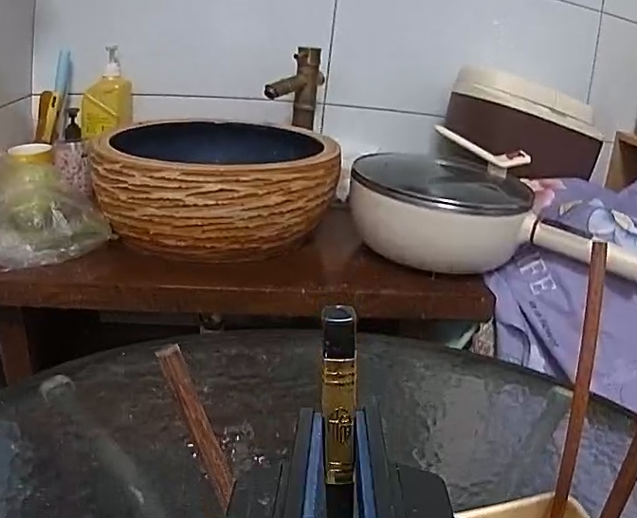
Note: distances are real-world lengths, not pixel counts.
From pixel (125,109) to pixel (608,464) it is 98.2 cm.
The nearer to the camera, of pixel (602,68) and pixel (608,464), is pixel (608,464).
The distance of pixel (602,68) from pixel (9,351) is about 130.4 cm.
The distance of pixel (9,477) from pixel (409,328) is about 58.6 cm.
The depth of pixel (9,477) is 39.2 cm.
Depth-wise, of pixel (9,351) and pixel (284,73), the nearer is pixel (9,351).
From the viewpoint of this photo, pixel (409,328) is 83.2 cm away.
